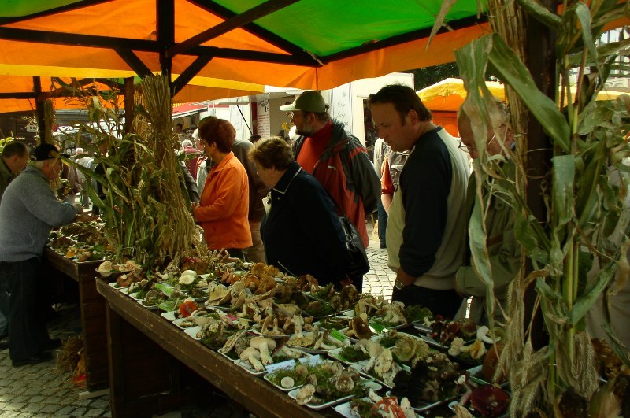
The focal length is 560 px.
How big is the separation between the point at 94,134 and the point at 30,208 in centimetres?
114

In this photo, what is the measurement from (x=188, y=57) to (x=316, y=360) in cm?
312

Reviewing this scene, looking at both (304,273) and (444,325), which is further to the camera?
(304,273)

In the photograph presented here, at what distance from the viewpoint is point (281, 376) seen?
5.47 ft

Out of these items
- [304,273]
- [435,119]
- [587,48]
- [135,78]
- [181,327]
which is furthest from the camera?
[435,119]

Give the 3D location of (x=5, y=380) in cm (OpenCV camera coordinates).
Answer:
(-225, 125, 411)

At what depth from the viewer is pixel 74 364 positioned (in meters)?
4.10

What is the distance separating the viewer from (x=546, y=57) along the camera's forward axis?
119 centimetres

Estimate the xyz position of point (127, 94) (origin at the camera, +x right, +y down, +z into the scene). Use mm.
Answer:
(-1252, -761, 3760)

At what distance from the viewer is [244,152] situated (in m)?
5.59

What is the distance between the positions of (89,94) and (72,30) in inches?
17.1

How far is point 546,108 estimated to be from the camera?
1.12 m

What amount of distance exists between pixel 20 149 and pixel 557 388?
20.2ft

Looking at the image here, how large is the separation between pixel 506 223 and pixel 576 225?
109 centimetres

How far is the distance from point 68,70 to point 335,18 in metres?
2.80

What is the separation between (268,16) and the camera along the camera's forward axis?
3.80 meters

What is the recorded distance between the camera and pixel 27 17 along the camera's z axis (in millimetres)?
3539

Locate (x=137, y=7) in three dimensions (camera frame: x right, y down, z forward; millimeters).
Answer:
(-1247, -1416, 3961)

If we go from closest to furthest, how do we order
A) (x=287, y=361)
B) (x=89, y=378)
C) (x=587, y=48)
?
(x=587, y=48), (x=287, y=361), (x=89, y=378)

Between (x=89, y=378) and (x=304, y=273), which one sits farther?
(x=89, y=378)

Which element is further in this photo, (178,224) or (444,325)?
(178,224)

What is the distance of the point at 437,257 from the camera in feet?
8.43

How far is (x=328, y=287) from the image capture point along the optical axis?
2588mm
